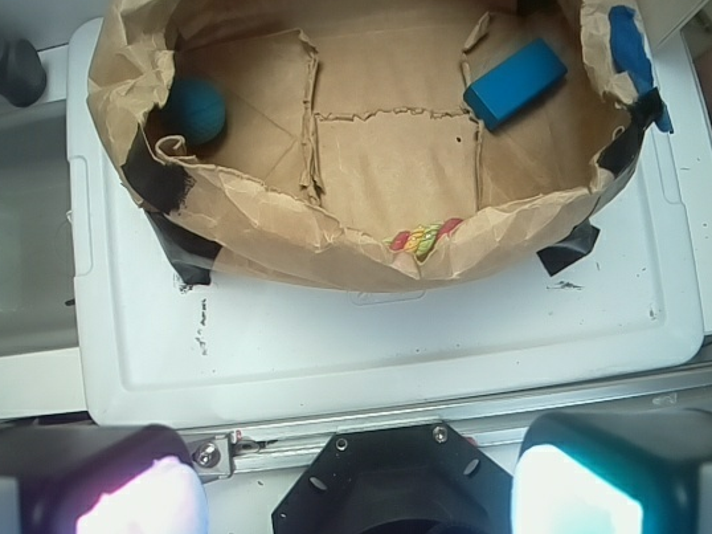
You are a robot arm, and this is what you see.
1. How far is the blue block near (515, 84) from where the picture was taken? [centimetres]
26.4
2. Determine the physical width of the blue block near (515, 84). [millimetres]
32
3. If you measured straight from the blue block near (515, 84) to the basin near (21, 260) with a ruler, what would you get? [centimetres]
37.7
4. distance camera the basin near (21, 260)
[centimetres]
32.6
